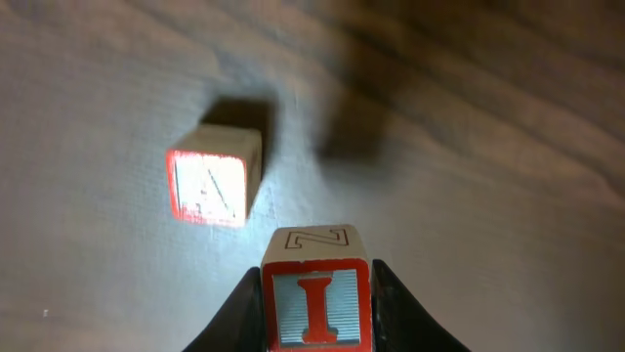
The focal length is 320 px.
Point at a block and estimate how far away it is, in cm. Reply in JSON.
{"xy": [213, 161], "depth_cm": 11.2}
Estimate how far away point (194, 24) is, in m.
0.12
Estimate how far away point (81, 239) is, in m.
0.17
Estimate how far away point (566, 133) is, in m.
0.13
